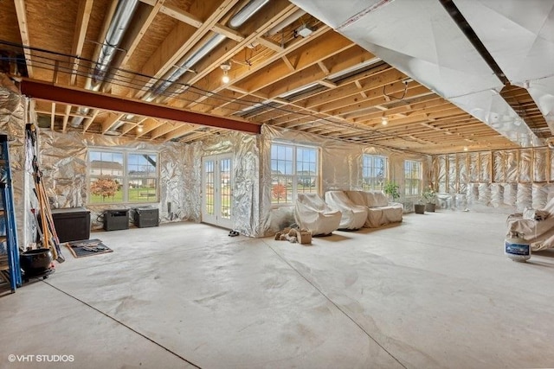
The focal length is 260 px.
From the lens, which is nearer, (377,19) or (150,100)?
(377,19)

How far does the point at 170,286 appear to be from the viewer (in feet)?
9.57

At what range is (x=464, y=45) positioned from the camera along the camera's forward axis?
5.92ft

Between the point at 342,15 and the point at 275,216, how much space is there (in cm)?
465

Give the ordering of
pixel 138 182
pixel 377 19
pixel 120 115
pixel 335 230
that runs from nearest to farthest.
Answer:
pixel 377 19
pixel 120 115
pixel 335 230
pixel 138 182

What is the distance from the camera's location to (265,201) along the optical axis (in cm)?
561

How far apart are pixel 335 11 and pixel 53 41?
9.68 feet

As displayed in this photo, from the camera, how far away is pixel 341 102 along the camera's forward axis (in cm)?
439

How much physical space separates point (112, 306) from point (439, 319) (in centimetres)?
293

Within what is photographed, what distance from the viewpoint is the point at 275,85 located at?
385 cm

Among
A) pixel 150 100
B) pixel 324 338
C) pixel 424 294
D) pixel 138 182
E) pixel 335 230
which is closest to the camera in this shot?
pixel 324 338

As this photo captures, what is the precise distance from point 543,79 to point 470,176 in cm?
955

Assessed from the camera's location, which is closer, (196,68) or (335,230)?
(196,68)

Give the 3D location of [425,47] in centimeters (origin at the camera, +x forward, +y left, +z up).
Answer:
(183, -104, 96)

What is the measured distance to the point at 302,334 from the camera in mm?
2006

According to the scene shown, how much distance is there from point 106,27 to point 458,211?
39.2 ft

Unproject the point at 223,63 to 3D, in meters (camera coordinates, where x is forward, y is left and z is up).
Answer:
(2.92, 0.59, 1.35)

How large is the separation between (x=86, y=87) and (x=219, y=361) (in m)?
3.70

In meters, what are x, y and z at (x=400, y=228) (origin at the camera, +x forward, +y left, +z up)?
(6.61, -3.12, -1.12)

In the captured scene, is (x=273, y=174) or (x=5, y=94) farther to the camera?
(x=273, y=174)

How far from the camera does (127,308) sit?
2.40m

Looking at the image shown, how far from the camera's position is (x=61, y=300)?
8.43ft

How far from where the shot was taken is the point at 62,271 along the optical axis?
11.1 ft
